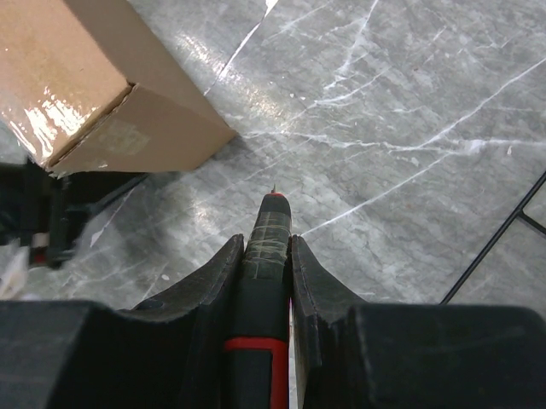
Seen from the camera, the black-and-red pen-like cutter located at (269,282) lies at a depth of 0.12m.
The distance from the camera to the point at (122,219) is 0.35m.
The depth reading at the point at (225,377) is 0.09m.
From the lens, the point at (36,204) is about 0.23m away.
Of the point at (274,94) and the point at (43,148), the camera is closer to the point at (43,148).
